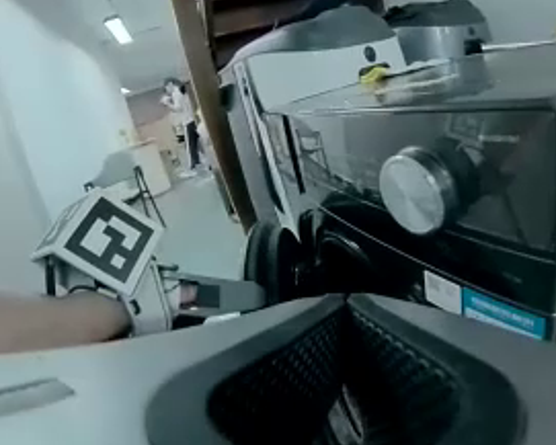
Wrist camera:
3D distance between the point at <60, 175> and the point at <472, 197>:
284.2 cm
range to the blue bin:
no blue bin in this image
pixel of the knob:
<429, 183>
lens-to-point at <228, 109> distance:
118.3 cm
